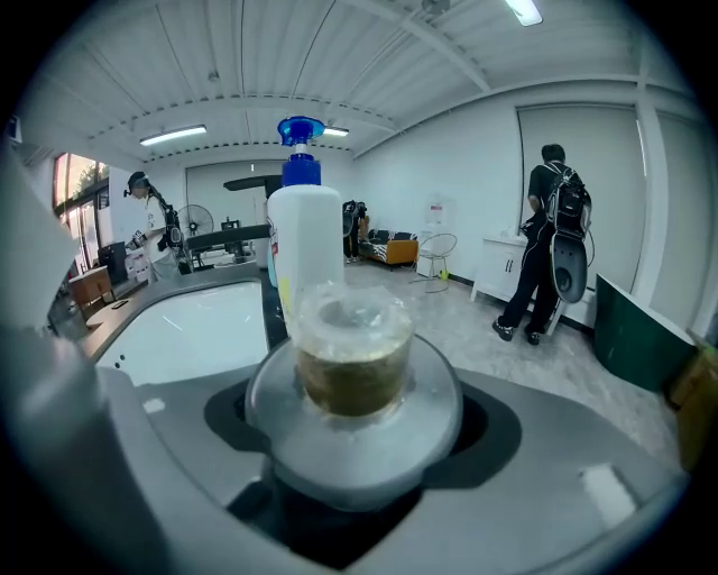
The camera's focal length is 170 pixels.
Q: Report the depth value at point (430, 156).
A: 2.42 m.
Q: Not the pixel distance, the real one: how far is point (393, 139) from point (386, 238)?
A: 2.24 m.
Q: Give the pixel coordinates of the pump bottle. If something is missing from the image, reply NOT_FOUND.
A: (304, 242)
